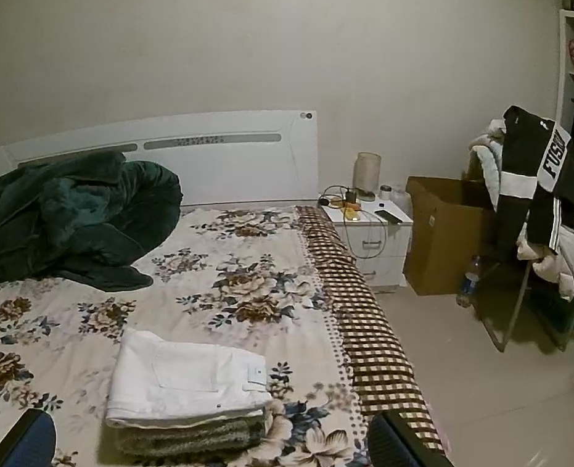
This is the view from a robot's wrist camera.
Input: Now find how far the point at (130, 58) is from the point at (354, 183). Report lengths in m. Number only.
Output: 1.33
Input: Which one's nearer, the point at (159, 308) or the point at (290, 86)?
Output: point at (159, 308)
Input: From where the camera sits, does the point at (130, 58) lie nearer than the point at (354, 183)? Reply YES or NO.
Output: YES.
Input: Is the point at (238, 189) less than 4 metres out from the lens? Reply YES or NO.
Output: YES.
